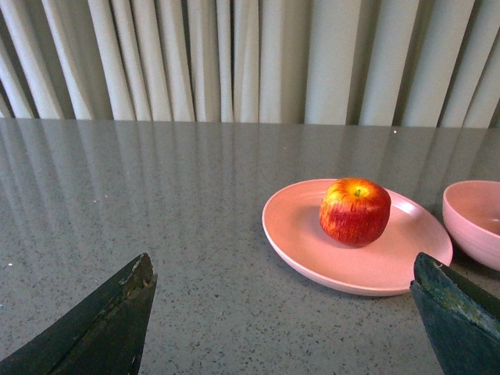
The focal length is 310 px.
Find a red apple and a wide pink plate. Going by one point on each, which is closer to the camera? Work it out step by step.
Red apple: pixel (355, 211), depth: about 30.0 cm
Wide pink plate: pixel (297, 227), depth: about 36.4 cm
Compare the depths: 30.0 < 36.4
Closer: red apple
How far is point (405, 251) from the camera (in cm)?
33.2
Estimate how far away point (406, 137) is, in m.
0.68
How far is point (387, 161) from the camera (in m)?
0.56
